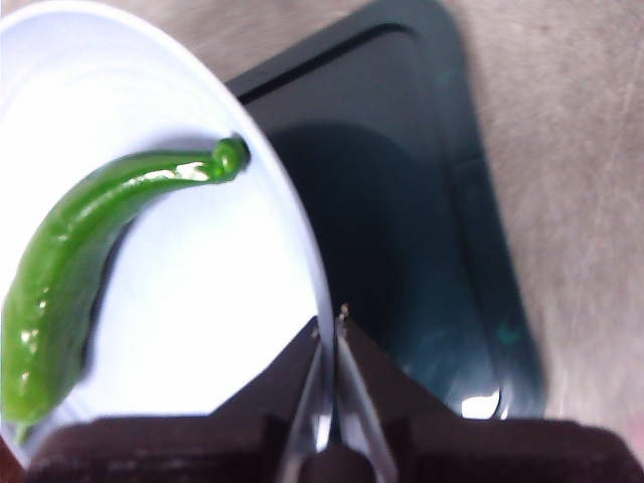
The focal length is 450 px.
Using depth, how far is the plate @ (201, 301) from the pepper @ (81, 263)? The pepper @ (81, 263) lies at a distance from the plate @ (201, 301) of about 4.7 centimeters.
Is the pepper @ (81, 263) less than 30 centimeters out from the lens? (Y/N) Y.
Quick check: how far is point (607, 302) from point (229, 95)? In the real scene, point (607, 302) and point (229, 95) are separated by 12.4 centimeters, point to point.
